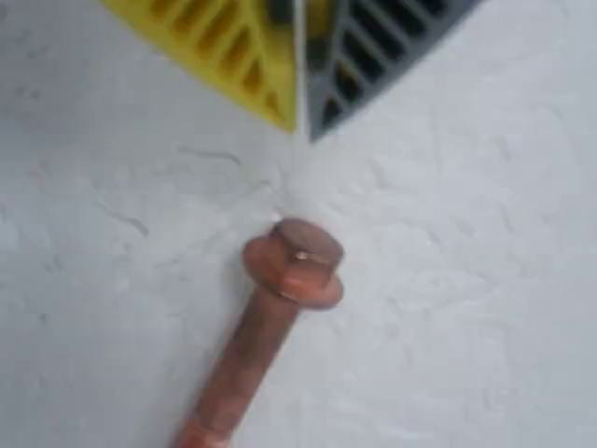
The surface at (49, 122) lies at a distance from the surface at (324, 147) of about 0.096 m.
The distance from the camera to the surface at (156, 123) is 0.148 m.
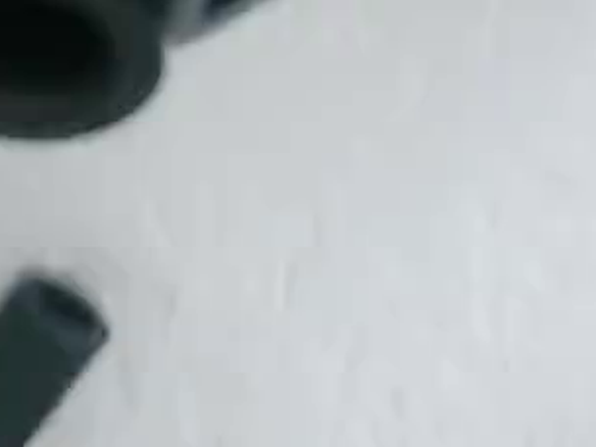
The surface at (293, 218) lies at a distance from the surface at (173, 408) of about 0.071 m.
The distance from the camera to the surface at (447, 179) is 0.298 m.
